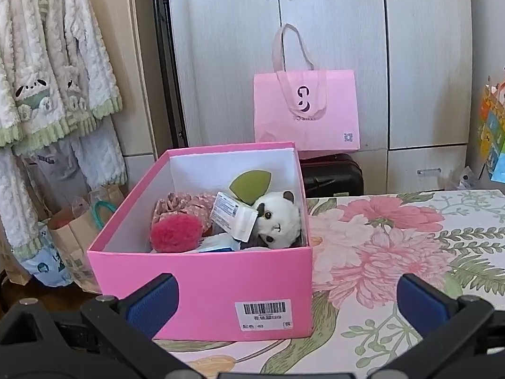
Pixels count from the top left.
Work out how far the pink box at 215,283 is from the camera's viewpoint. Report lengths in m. 0.287 m
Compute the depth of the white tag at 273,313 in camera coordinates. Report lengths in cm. 30.5 cm
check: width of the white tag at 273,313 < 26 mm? No
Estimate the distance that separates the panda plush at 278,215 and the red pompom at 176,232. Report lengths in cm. 12.5 cm
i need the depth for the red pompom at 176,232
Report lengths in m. 0.390 m
